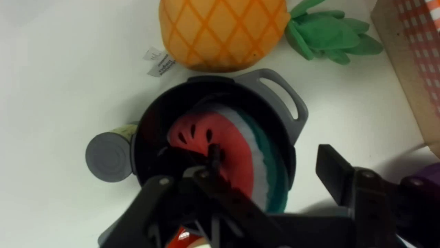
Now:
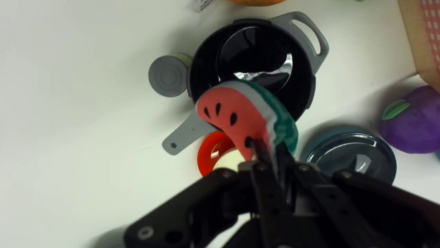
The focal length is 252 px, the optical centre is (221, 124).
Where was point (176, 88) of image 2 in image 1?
[120, 170]
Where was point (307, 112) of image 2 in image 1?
[294, 190]
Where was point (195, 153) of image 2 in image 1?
hidden
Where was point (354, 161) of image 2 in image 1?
out of view
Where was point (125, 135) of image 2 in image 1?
[75, 216]
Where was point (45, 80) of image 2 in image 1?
out of view
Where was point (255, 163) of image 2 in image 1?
on the gripper
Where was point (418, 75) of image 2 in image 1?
[427, 148]
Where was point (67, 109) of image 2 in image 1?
[9, 185]
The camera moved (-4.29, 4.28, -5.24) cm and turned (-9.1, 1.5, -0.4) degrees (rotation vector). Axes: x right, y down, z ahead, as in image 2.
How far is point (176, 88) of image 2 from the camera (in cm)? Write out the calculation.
Same point in image 1: (120, 170)
Lens distortion: small
With the camera's turn undone = (120, 170) rotated by (9.1, -1.5, 0.4) degrees = (114, 129)
Disparity in x = 114 - 176 = -62 px
Pixels from centre = 114 - 221 = -107 px
Depth = (focal length · move right - pixels from centre · move ahead) / disparity = (252 · (-4.29) - (-107) · (-5.24)) / (-62) = (-1081.08 - 560.68) / (-62) = -1641.76 / (-62) = 26.5 cm
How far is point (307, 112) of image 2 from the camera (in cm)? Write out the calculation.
Same point in image 1: (294, 190)
Lens distortion: small
With the camera's turn undone = (294, 190) rotated by (9.1, -1.5, 0.4) degrees = (285, 149)
Disparity in y = 149 - 112 = 37 px
Pixels from centre = 149 - 124 = 25 px
Depth = (focal length · move down - pixels from centre · move ahead) / disparity = (252 · 4.28 - 25 · (-5.24)) / 37 = (1078.56 - (-131)) / 37 = 1209.56 / 37 = 32.7 cm
